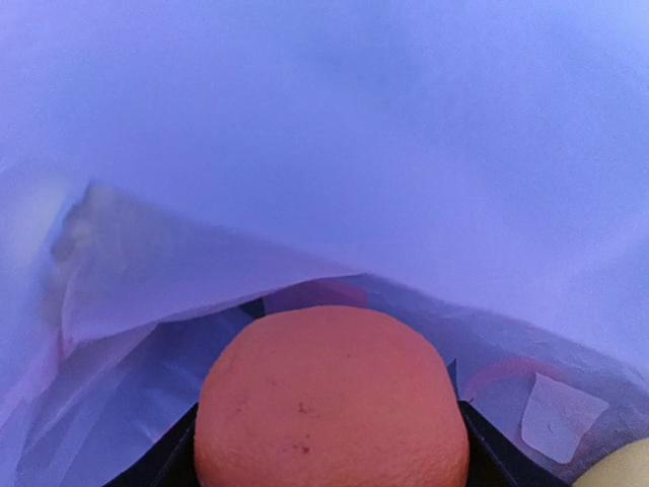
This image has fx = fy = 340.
### Is pixel x=277, y=335 farther from the camera than pixel x=195, y=377? Answer in JSON.
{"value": false}

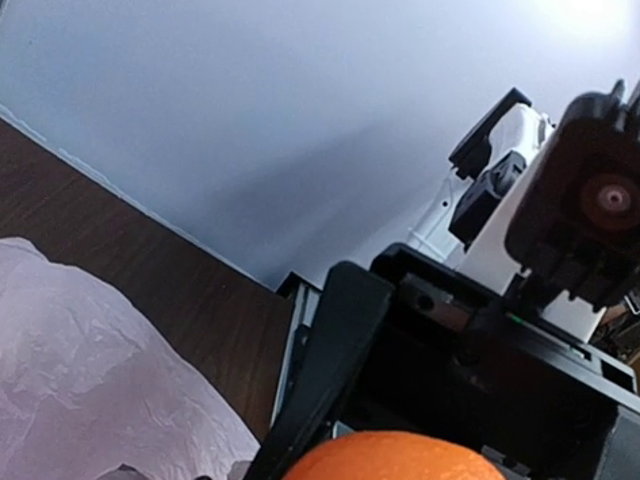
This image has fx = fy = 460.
### Is pixel x=7, y=69 farther from the camera than pixel x=333, y=329? Answer in JSON.
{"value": true}

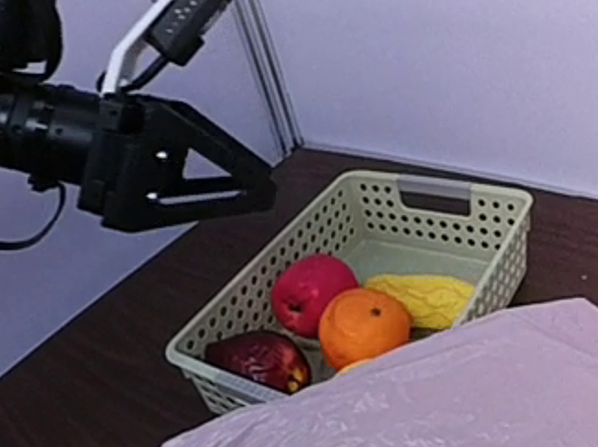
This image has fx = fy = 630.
### Is pixel x=510, y=385 farther from the camera than pixel x=442, y=159? Answer in JSON.
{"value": false}

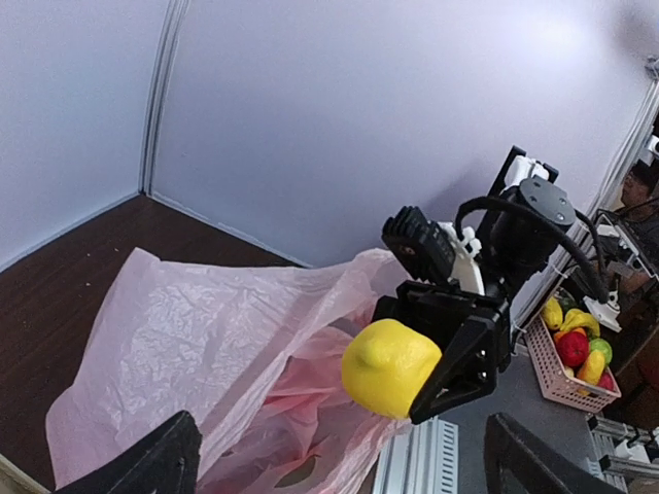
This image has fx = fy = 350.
### Is pixel x=244, y=250 farther from the camera than pixel x=396, y=460? Answer in JSON.
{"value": true}

